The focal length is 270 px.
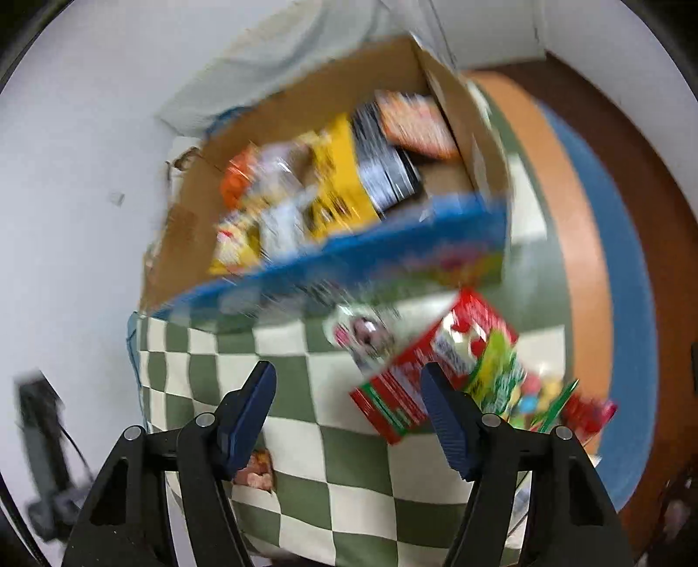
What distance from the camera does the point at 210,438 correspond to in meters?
0.067

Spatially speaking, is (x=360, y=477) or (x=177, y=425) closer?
(x=360, y=477)

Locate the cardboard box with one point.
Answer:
(454,105)

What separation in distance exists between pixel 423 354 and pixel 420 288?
49 mm

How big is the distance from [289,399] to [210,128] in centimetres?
169.1

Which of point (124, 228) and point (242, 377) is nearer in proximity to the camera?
point (242, 377)

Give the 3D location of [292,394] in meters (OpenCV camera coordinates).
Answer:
(-0.056, 0.101, 0.258)

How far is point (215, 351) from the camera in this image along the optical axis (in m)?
0.324

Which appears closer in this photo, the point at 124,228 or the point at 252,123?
the point at 252,123

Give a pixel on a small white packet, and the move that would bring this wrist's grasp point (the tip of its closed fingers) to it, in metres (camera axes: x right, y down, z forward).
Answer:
[367,336], offset (0.016, -0.002, 0.090)

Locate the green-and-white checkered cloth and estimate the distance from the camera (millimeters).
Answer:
[301, 436], 249 millimeters

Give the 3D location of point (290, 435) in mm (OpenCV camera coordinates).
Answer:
(-59, 150, 255)

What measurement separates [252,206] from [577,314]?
1.087 ft

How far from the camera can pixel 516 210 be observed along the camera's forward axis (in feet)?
0.580

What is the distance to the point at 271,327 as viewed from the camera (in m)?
0.279

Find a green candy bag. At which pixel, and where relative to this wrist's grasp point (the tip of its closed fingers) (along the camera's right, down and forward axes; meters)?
(502,375), offset (0.108, 0.020, 0.031)

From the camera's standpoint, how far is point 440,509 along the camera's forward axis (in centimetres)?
17.1

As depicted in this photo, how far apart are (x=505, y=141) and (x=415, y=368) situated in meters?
0.217

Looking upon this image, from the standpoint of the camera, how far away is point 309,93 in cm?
24.1

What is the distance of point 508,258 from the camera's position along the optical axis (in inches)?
7.03

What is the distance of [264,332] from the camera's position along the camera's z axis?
0.944ft

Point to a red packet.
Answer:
[406, 375]
